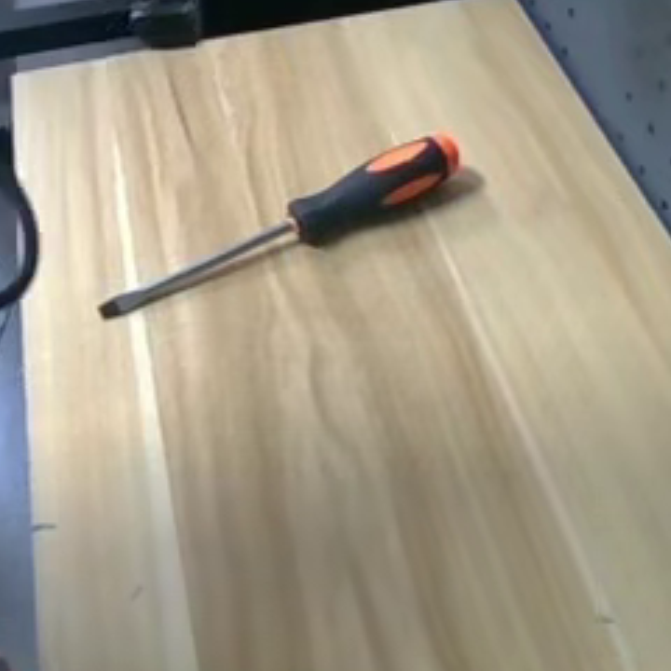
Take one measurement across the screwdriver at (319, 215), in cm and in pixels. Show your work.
Actual size ≈ 17.5 cm
Endpoints: (116, 317), (456, 147)
Apparent size = √((456 - 116)² + (317 - 147)²) = 380 px
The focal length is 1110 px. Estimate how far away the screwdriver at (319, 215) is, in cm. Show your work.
Distance from the camera = focal length · actual size / apparent size = 1110 · 17.5 / 380 = 51.1 cm
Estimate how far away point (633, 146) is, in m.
0.52
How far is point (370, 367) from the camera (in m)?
0.45
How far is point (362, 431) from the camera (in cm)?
43.2
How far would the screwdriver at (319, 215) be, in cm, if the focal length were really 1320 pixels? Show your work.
Distance from the camera = focal length · actual size / apparent size = 1320 · 17.5 / 380 = 60.8 cm
